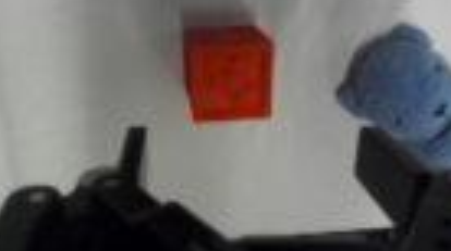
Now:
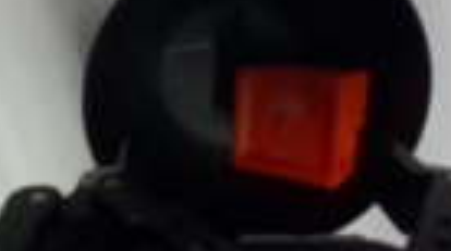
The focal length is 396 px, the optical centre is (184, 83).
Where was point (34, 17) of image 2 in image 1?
out of view
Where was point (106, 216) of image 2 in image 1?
on the gripper
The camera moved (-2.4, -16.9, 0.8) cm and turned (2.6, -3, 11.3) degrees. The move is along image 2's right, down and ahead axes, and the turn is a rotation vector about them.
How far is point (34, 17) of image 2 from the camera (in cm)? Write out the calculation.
Same point in image 1: out of view, so can't triangulate
Estimated depth ≈ 23.9 cm
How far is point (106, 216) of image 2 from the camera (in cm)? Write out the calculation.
Same point in image 1: it moves with the camera, so can't triangulate
Estimated depth ≈ 9.9 cm
